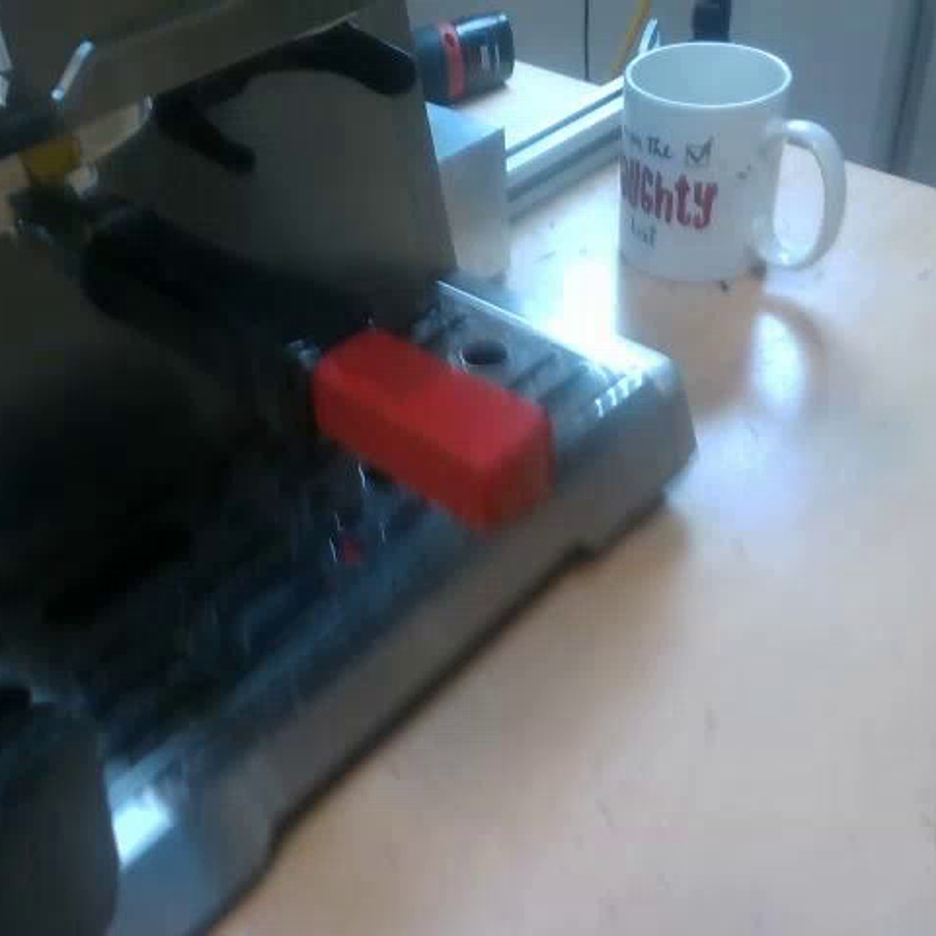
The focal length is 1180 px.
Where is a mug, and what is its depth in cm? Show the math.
Position in the image: (706, 127)
Edge pixels: (733, 45), (733, 277)
Apparent size = 277 - 45 = 232 px
Physical size ≈ 11.8 cm
Distance = focal length * physical size / apparent size = 1180 * 11.8 / 232 = 60.0 cm
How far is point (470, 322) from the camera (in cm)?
49.1
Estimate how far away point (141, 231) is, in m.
0.265
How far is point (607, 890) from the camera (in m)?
0.356
